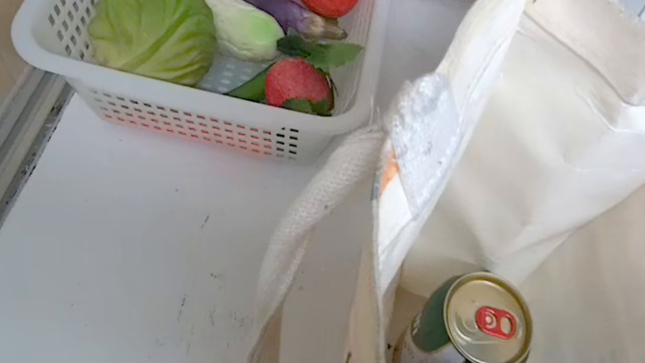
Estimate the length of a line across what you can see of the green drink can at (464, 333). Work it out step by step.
Real span ≈ 8.2 cm
Edge pixels: (399, 340), (531, 326)
Span in the image = √((531 − 399)² + (340 − 326)²) = 133 px
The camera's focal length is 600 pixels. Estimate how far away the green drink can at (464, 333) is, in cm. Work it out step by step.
Distance from the camera = focal length × real span / span in the image = 600 × 8.2 / 133 = 37.0 cm
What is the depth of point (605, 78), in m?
0.238
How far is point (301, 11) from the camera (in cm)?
56.0
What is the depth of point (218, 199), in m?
0.493
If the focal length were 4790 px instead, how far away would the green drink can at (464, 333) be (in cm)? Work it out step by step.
Distance from the camera = focal length × real span / span in the image = 4790 × 8.2 / 133 = 295.3 cm
